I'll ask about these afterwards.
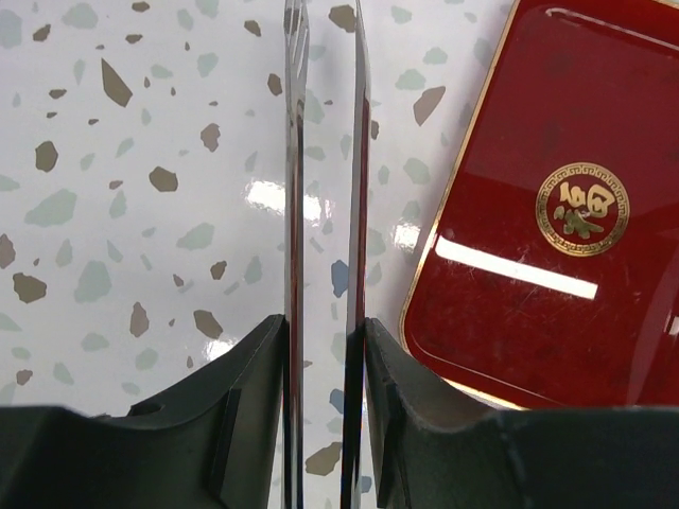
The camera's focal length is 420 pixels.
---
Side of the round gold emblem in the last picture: right.
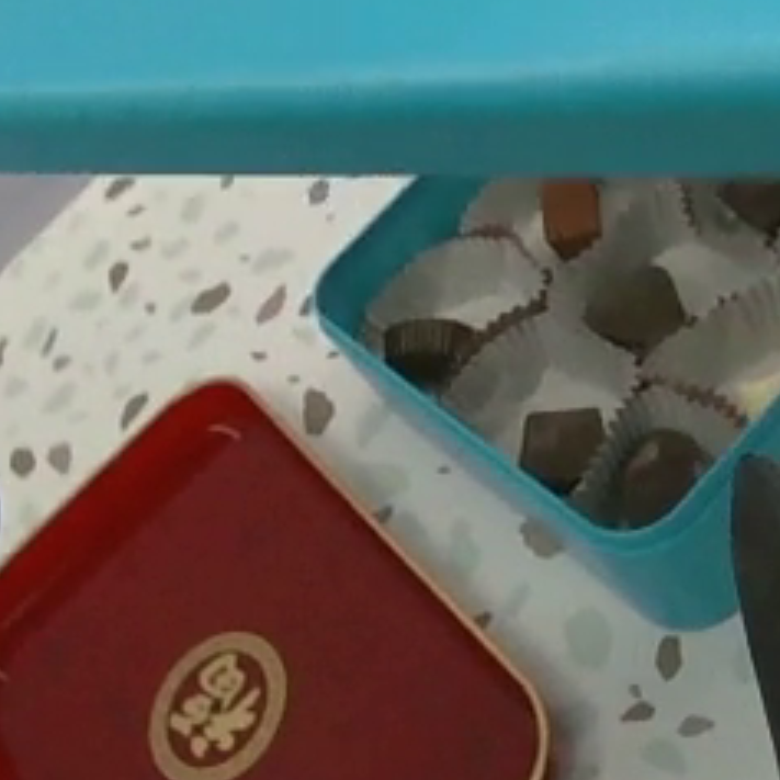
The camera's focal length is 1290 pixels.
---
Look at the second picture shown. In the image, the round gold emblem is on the left.
